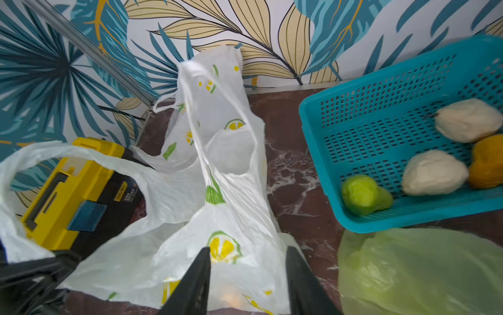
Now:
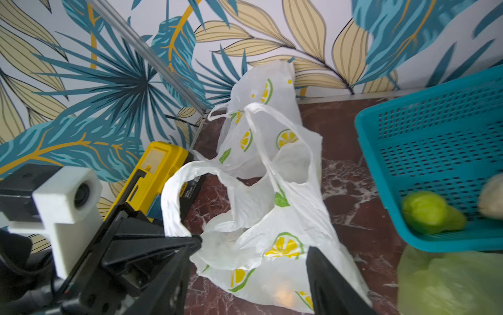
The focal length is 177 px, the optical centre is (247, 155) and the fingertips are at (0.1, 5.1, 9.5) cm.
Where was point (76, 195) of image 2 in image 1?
out of view
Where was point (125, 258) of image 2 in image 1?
out of view
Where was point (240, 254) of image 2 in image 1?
[165, 264]
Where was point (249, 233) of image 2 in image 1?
[175, 237]
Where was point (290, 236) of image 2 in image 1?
[225, 236]
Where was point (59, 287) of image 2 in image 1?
out of view
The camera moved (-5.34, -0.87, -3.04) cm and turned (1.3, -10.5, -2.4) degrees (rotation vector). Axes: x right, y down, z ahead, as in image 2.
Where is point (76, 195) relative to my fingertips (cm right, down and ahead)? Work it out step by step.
In image 1: out of view, so can't triangulate
Depth ≈ 13.7 cm
Right of the camera ≈ -13.2 cm
Down from the camera ≈ 2.9 cm
From the fingertips = (right, down, depth) - fingertips = (-13.2, 2.9, 13.7) - (0.1, 5.1, 9.5) = (-13.3, -2.2, 4.2) cm
Between the fingers? no
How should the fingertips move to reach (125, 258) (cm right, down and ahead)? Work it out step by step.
In image 1: out of view, so can't triangulate
Depth ≈ 15.7 cm
Right of the camera ≈ -10.8 cm
Down from the camera ≈ 8.5 cm
From the fingertips = (right, down, depth) - fingertips = (-10.8, 8.5, 15.7) - (0.1, 5.1, 9.5) = (-10.9, 3.4, 6.2) cm
Between the fingers? no
